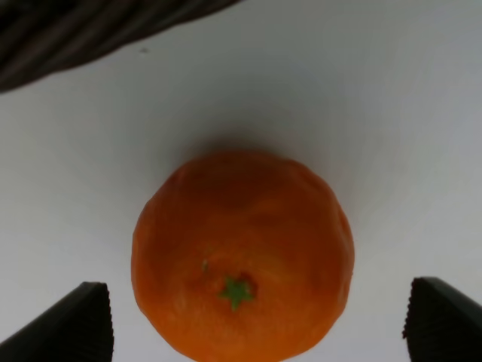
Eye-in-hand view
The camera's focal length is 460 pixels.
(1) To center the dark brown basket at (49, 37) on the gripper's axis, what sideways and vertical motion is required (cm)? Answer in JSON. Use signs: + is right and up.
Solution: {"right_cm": -6.8, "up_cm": 6.1}
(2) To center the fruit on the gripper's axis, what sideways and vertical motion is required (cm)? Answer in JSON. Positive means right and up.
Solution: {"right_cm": -0.3, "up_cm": 0.8}
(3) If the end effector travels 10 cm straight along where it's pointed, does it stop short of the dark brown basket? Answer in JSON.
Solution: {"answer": false}
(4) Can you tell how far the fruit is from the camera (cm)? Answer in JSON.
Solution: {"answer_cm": 12.8}
